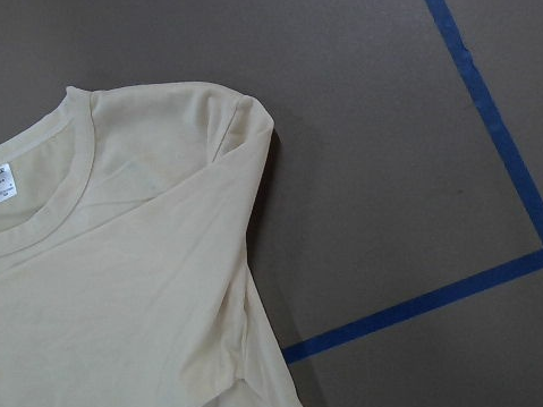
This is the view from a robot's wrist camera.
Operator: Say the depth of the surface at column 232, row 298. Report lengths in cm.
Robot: 32.7
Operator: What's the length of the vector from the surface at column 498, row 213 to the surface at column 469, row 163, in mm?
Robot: 33
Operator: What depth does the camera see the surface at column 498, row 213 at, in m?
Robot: 0.301
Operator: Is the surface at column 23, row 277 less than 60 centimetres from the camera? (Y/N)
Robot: Y
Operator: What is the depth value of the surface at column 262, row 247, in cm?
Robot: 33.9
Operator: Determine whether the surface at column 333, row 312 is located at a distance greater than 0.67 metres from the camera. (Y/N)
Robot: N
